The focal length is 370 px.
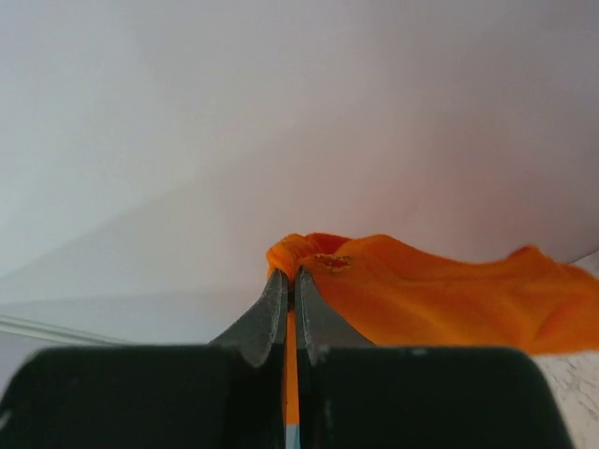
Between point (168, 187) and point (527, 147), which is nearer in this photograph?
point (527, 147)

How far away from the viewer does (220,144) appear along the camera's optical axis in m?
0.38

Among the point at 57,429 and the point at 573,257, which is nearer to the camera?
the point at 57,429

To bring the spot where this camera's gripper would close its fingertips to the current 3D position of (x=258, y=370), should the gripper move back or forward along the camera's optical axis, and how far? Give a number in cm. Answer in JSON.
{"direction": "back", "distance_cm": 10.6}

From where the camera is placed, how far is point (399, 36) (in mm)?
282

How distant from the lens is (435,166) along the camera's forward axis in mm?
386

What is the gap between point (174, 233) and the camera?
0.51 m

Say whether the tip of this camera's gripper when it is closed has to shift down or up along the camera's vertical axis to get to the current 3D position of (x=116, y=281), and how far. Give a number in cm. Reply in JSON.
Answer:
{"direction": "down", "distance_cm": 7.6}

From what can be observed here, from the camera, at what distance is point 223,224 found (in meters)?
0.49

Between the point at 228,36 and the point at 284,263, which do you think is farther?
the point at 228,36

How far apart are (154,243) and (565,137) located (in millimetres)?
515

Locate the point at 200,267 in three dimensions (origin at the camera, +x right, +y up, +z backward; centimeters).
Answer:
(-15.5, -6.8, -58.5)

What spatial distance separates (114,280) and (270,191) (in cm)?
37.4

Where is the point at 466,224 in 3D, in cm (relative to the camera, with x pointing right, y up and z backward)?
(21.1, 0.2, -45.6)

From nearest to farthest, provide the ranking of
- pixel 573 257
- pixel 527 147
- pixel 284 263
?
1. pixel 284 263
2. pixel 527 147
3. pixel 573 257

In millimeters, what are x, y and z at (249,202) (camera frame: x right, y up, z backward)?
(-59, 28, -451)

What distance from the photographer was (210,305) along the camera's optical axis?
68.9cm

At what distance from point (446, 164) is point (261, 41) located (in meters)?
0.22

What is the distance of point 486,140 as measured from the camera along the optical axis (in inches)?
13.96

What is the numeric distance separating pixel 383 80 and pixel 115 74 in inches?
9.32

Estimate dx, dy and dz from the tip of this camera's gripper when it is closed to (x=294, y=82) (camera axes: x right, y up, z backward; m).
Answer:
(-0.001, 0.146, -0.171)

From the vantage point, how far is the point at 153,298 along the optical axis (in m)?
0.68

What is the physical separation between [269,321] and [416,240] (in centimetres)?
43.4

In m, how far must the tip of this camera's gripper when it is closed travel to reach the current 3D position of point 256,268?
0.43

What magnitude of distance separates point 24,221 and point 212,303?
32.2 centimetres

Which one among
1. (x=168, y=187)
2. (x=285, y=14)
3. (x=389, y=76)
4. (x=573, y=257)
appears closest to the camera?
(x=285, y=14)

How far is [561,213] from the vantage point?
431 mm
